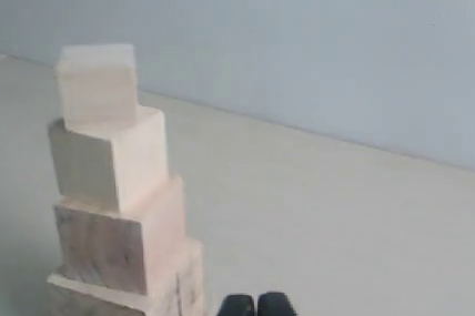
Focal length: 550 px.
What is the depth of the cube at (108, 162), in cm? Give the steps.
Physical size ~ 6.8 cm
Endpoints: (55, 171), (167, 153)
Size in the image = sqrt((167 - 55)**2 + (171 - 153)**2) = 113 px
Distance = focal length * physical size / size in the image = 550 * 6.8 / 113 = 33.1 cm
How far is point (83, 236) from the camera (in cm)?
34.2
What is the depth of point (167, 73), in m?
0.818
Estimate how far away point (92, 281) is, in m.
0.360
